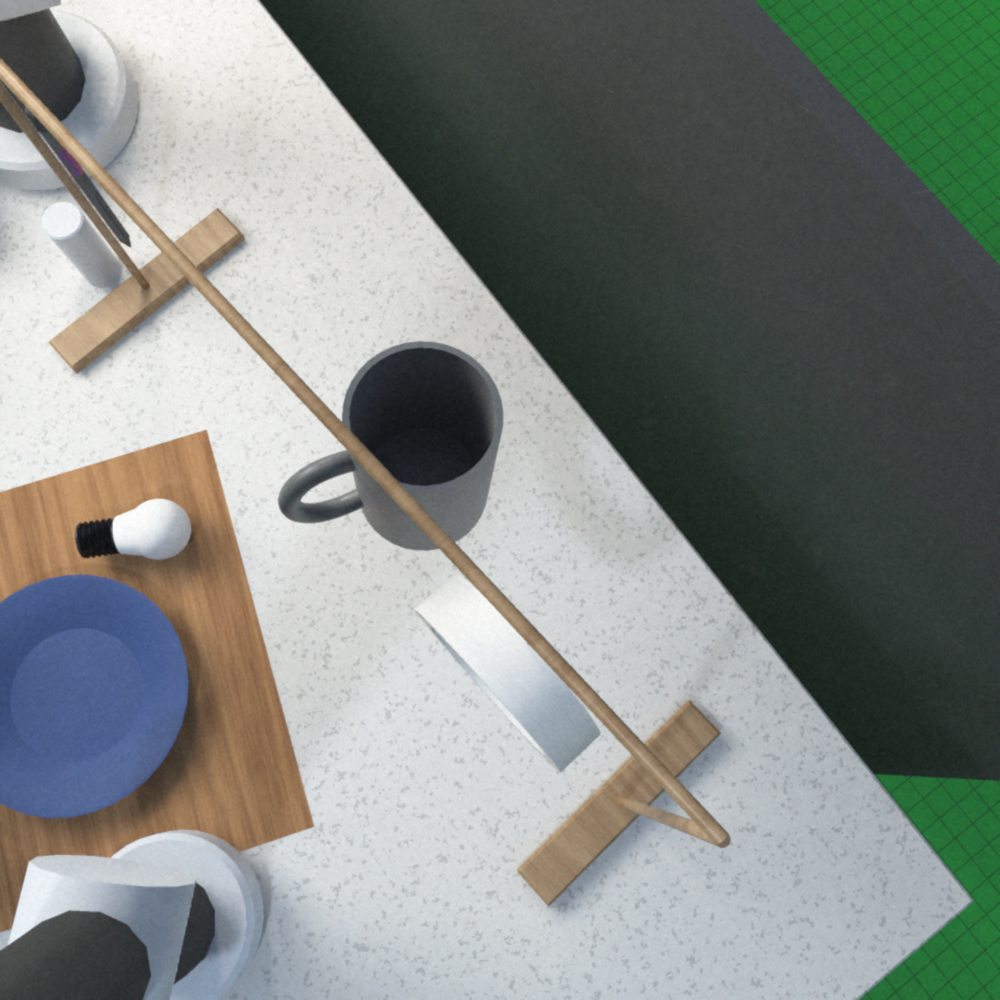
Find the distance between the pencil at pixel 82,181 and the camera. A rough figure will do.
About 52 cm.

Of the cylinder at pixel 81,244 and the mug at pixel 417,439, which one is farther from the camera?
The cylinder.

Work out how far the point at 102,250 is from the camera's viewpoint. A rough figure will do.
About 74 cm.

